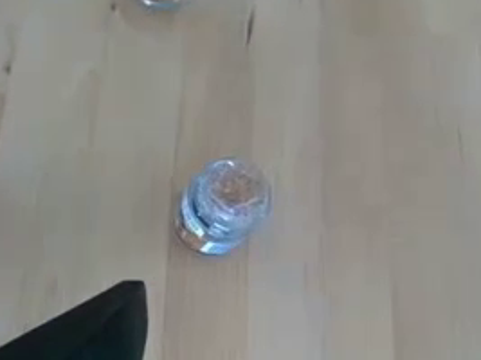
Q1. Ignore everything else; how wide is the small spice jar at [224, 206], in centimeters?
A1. 3.8 cm

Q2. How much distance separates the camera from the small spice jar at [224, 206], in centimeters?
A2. 28.1 cm

